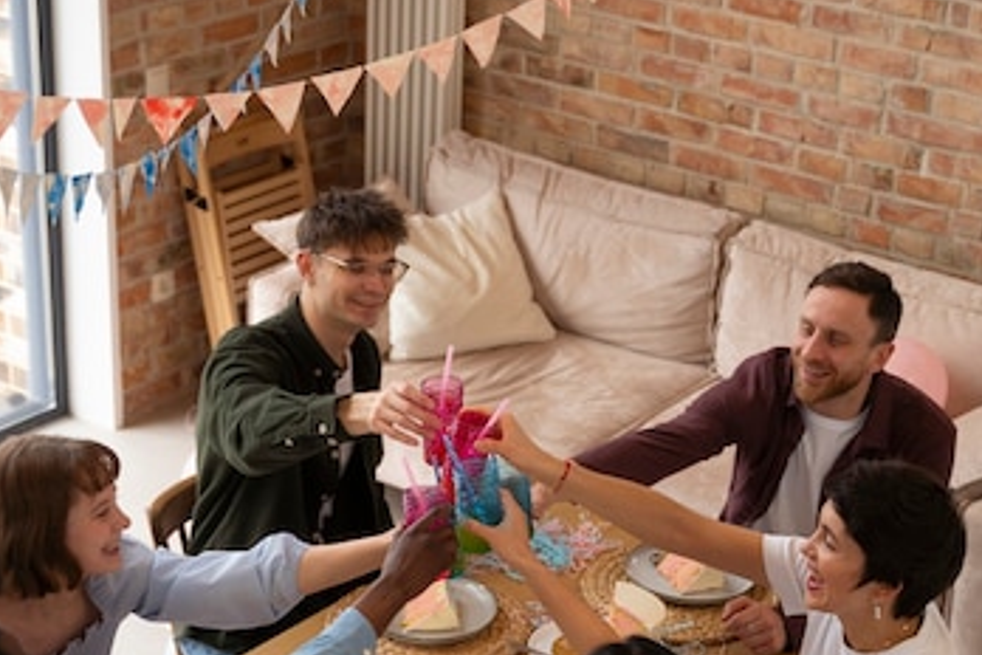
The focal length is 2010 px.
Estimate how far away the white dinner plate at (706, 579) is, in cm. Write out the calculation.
Edge pixels: (628, 559), (741, 596)
Physical size ≈ 21.4 cm
Size in the image = √((741 − 628)² + (596 − 559)²) = 119 px
Depth = focal length × physical size ÷ size in the image = 2010 × 21.4 ÷ 119 = 361.5 cm
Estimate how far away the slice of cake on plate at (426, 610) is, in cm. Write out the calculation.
Edge pixels: (400, 616), (458, 616)
Physical size ≈ 9.9 cm
Size in the image = 458 − 400 = 58 px
Depth = focal length × physical size ÷ size in the image = 2010 × 9.9 ÷ 58 = 343.1 cm
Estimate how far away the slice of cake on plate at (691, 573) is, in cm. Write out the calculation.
Edge pixels: (659, 560), (719, 588)
Physical size ≈ 11.8 cm
Size in the image = √((719 − 659)² + (588 − 560)²) = 66 px
Depth = focal length × physical size ÷ size in the image = 2010 × 11.8 ÷ 66 = 359.4 cm
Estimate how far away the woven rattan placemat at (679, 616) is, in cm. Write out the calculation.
Edge pixels: (579, 574), (725, 636)
Physical size ≈ 28.1 cm
Size in the image = √((725 − 579)² + (636 − 574)²) = 159 px
Depth = focal length × physical size ÷ size in the image = 2010 × 28.1 ÷ 159 = 355.2 cm
